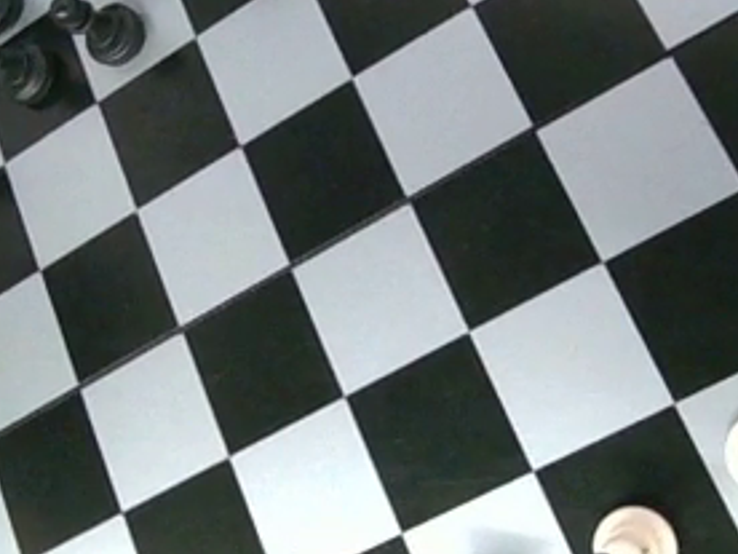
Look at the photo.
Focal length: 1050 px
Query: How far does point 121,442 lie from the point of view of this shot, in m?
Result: 0.251 metres
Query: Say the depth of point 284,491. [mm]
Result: 233 millimetres
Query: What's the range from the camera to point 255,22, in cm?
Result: 25.0 centimetres
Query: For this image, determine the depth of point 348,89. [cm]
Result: 23.8 centimetres
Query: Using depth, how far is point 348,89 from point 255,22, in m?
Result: 0.031 metres
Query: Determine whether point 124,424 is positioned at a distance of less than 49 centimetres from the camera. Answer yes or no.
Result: Yes
